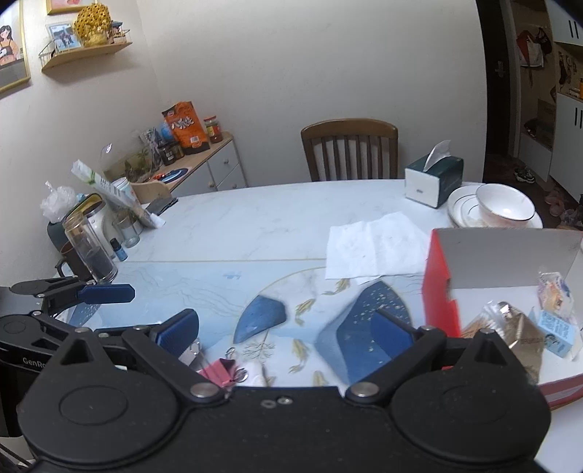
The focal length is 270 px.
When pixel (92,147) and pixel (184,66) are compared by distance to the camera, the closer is pixel (92,147).
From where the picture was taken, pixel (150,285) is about 504 mm away.
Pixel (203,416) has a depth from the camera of 48 mm.
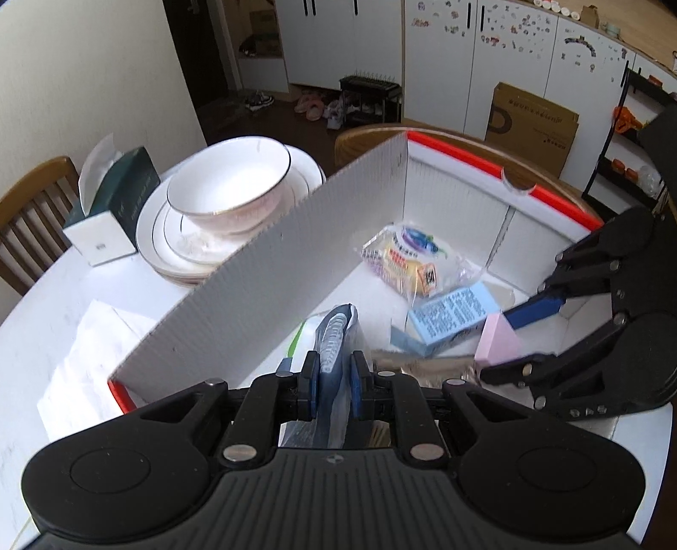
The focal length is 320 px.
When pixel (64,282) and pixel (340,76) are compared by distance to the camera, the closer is pixel (64,282).
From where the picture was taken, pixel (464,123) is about 1574 mm away.
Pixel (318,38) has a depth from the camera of 1712 mm.
